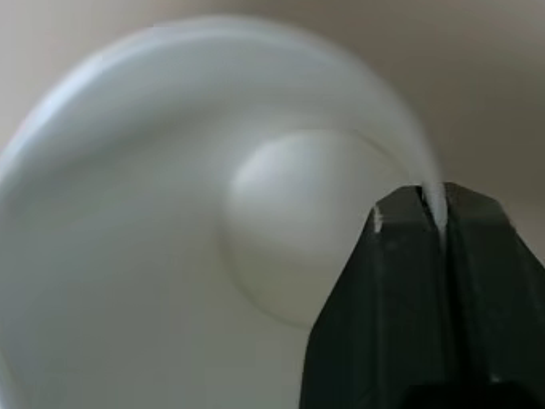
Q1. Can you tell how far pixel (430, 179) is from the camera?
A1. 87 millimeters.

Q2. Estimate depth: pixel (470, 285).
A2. 66 millimeters.

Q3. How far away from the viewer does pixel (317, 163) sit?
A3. 151 millimeters.

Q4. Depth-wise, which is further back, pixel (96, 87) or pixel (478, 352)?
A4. Pixel (96, 87).

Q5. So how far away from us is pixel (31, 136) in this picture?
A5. 89 millimeters.

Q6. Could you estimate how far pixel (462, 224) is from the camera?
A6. 74 millimeters.

